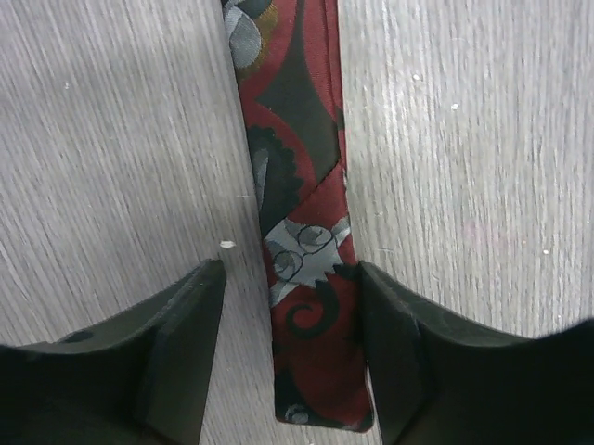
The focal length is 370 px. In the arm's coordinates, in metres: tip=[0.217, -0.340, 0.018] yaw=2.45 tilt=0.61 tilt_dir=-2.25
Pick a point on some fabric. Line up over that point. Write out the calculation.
Fabric: pixel (283, 41)
Where the gripper would land: (289, 269)
Offset right in the picture: about -0.001 m
Offset up in the picture: about 0.083 m
Picture right, in the arm's axes = (cos(yaw), sin(yaw)) = (cos(2.45), sin(2.45)) = (-0.770, 0.638)
Picture up, in the arm's axes = (-sin(yaw), cos(yaw)) = (-0.638, -0.770)
Move = offset right * picture right + offset up * picture up = -0.001 * (-0.770, 0.638) + 0.083 * (-0.638, -0.770) = (-0.052, -0.065) m
New position = tip + move = (0.217, -0.340) + (-0.052, -0.065) = (0.165, -0.405) m
Distance to move = sqrt((-0.052)^2 + (-0.065)^2) = 0.083 m
Lined up before moving (within 0.02 m)? 0.083 >= 0.02, so no
